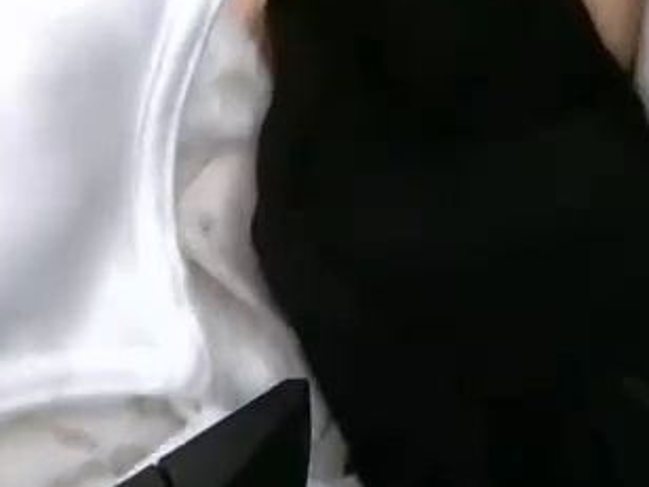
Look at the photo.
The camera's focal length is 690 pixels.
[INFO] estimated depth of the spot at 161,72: 120 mm.
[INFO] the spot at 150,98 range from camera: 119 mm.
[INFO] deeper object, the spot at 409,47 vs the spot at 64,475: The spot at 409,47.
